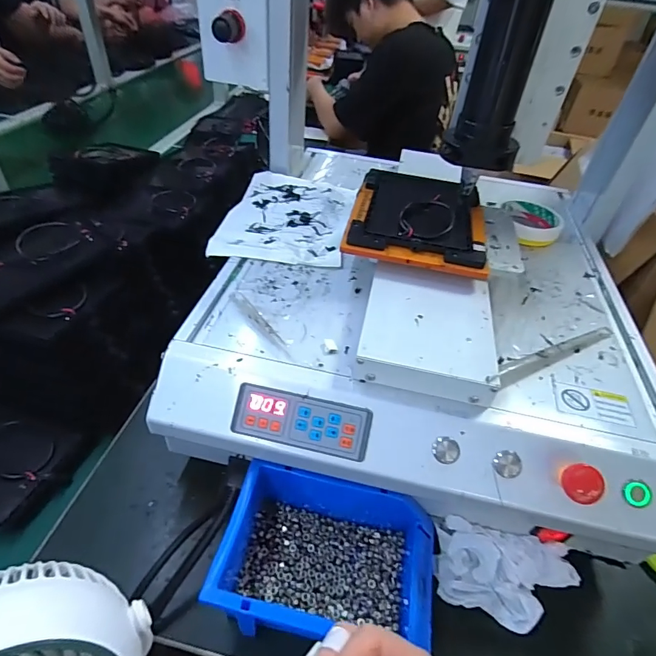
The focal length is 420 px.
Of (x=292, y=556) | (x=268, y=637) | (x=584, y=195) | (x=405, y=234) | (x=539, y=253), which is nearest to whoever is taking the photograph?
(x=268, y=637)

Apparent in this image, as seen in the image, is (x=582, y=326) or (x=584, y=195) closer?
(x=582, y=326)

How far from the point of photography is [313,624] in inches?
11.73

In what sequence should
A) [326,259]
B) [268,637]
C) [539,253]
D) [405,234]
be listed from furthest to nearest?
[539,253], [326,259], [405,234], [268,637]

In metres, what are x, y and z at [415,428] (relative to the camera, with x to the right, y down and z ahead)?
(0.073, 0.084, 0.348)

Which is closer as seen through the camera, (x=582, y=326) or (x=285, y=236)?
(x=582, y=326)

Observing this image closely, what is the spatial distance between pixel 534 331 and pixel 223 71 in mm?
533

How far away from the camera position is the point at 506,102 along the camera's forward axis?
418 millimetres

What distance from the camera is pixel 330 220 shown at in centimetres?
55.8

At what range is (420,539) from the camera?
37.7 centimetres

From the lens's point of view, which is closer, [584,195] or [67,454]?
[67,454]

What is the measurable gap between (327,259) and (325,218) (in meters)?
0.09

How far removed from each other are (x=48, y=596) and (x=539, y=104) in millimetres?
613

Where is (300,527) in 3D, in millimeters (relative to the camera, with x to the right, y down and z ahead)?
(-26, 195, 405)

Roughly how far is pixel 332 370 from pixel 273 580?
0.633ft

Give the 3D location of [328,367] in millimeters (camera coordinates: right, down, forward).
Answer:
(1, 36, 374)

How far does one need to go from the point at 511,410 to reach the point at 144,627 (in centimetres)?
32.1

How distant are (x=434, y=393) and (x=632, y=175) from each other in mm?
473

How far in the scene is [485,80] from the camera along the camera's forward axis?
0.41 m

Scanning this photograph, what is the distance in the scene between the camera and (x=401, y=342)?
36.5 centimetres

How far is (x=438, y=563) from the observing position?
15.55 inches

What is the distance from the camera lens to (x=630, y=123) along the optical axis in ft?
1.84

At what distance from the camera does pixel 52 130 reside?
48.77 inches
